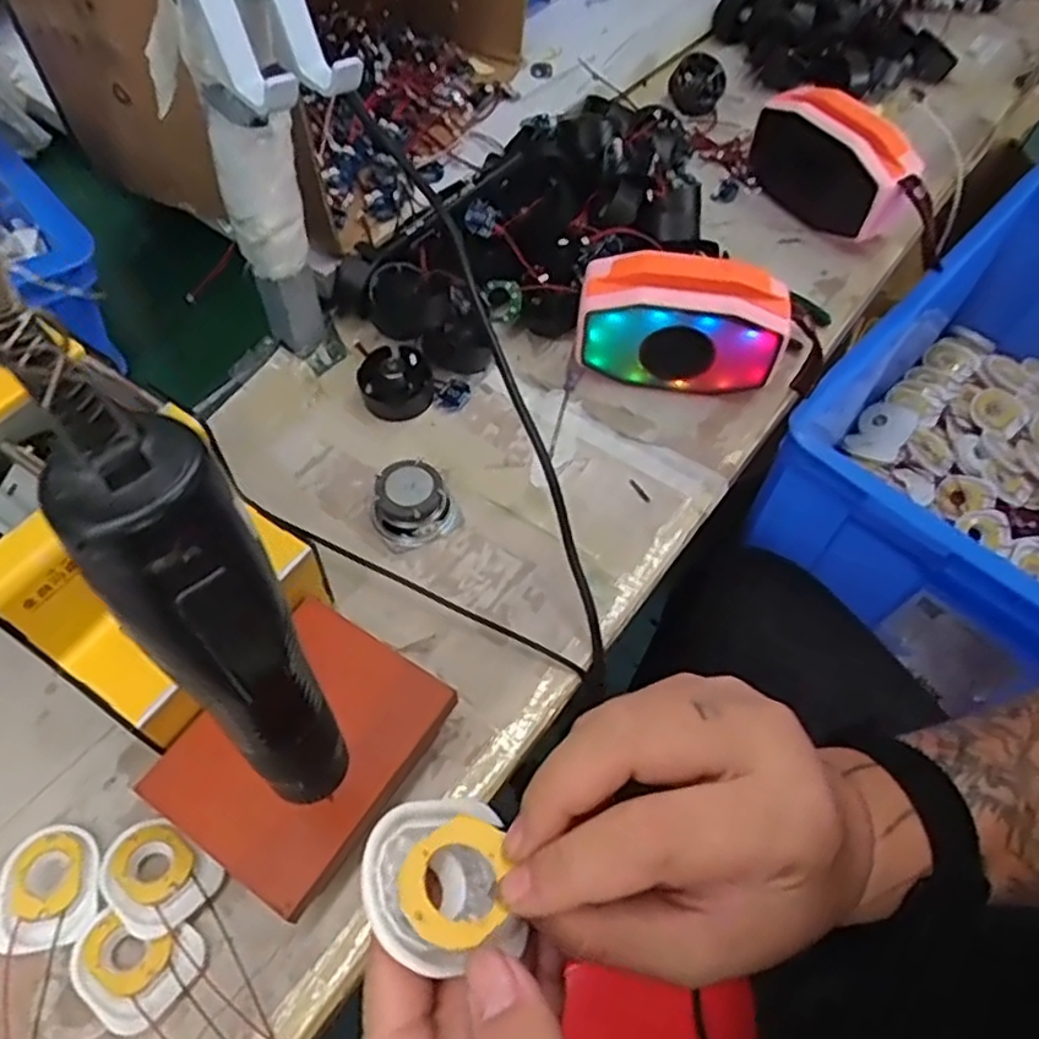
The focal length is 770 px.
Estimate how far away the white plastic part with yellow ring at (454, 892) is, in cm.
22.7
